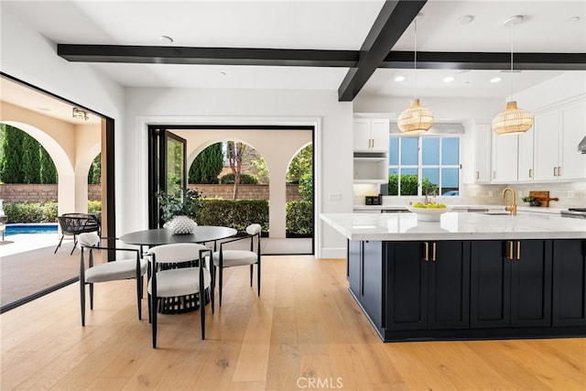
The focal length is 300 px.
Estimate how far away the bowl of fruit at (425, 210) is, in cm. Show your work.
Opposite edges: (408, 208), (448, 209)
Real span ≈ 34.8 cm
Span in the image = sqrt((448 - 408)^2 + (209 - 208)^2) = 40 px
Distance = focal length * real span / span in the image = 300 * 34.8 / 40 = 261.0 cm
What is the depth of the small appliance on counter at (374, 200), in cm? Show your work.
Opposite edges: (364, 199), (382, 199)
Real span ≈ 30.6 cm
Span in the image = 382 - 364 = 18 px
Distance = focal length * real span / span in the image = 300 * 30.6 / 18 = 510.0 cm
